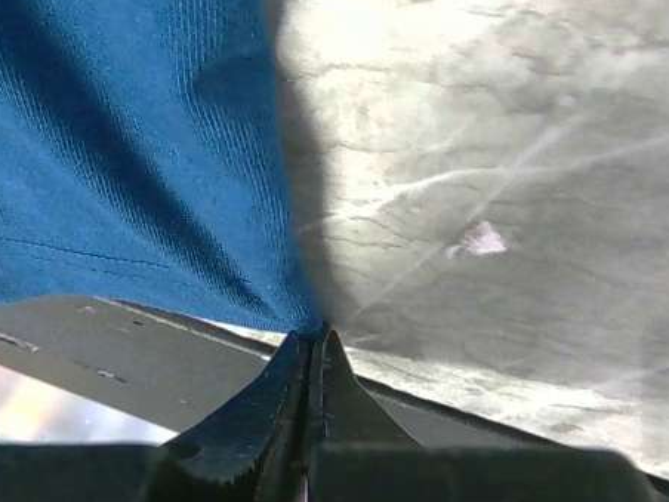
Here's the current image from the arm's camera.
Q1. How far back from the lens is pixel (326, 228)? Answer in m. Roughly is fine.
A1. ~0.12 m

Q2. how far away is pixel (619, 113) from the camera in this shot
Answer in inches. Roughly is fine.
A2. ~3 in

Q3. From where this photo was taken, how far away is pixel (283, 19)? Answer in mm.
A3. ~81 mm

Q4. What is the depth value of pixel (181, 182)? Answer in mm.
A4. ~109 mm

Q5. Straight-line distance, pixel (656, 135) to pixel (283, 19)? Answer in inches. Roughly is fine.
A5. ~2 in

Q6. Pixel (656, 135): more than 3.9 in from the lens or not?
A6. no

